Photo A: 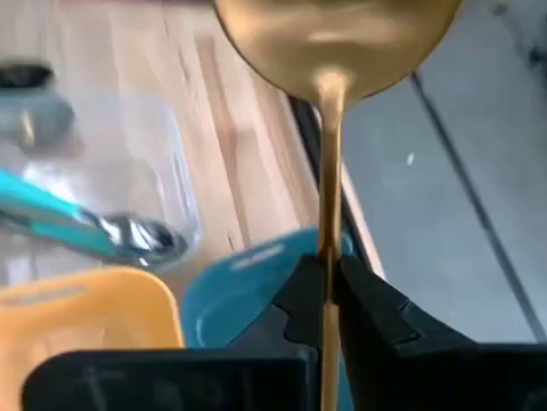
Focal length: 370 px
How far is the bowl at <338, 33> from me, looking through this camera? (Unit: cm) 10.0 cm.
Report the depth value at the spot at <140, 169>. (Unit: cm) 35.1 cm.
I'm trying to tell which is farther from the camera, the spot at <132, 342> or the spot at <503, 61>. The spot at <503, 61>.
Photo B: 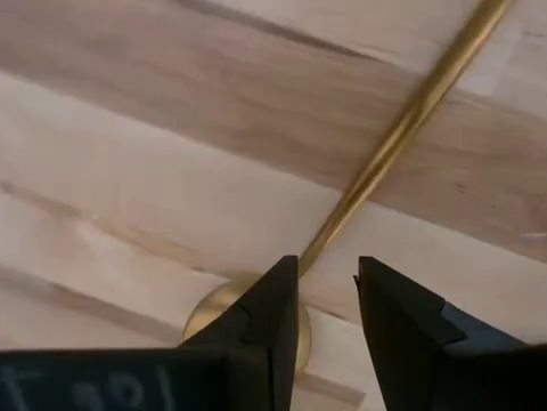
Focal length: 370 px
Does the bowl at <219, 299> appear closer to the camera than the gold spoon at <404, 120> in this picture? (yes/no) No.
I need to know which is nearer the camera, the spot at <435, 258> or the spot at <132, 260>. The spot at <435, 258>.
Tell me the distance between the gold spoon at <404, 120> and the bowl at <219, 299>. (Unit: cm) 10.4 cm.
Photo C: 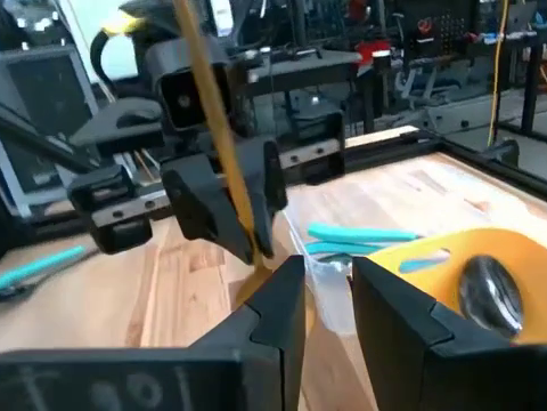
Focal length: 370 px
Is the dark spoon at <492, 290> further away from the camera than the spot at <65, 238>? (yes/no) No.
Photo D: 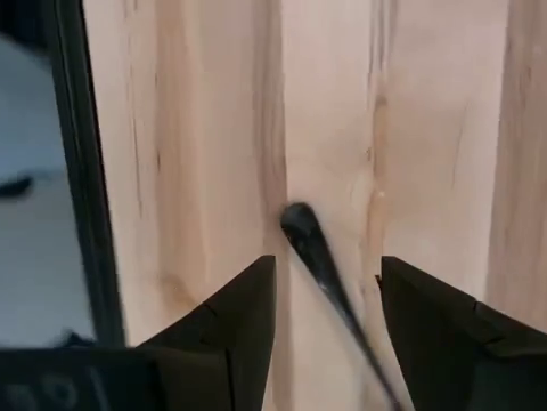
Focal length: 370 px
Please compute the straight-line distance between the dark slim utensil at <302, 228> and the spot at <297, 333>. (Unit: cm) 5.6 cm.
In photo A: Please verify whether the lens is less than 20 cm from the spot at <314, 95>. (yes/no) Yes.
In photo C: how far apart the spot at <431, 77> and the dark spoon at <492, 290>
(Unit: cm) 321.5 cm.
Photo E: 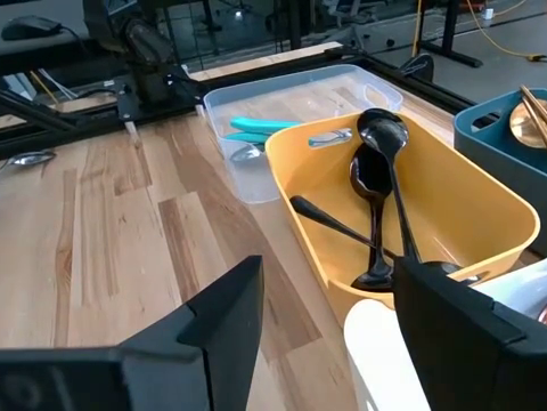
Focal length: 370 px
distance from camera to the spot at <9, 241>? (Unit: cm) 39.7 cm.
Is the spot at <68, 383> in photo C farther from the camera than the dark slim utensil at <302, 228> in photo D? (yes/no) No.
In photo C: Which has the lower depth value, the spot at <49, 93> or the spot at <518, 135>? The spot at <49, 93>.
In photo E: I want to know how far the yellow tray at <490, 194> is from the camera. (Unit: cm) 25.6 cm.
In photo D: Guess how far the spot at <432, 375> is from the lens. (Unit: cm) 7.2 cm.
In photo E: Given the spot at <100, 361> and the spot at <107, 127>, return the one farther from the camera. The spot at <107, 127>.
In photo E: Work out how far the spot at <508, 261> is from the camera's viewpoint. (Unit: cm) 21.1 cm.
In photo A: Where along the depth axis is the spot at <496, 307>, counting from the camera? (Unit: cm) 156.0 cm.
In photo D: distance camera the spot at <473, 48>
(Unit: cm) 13.8 cm.
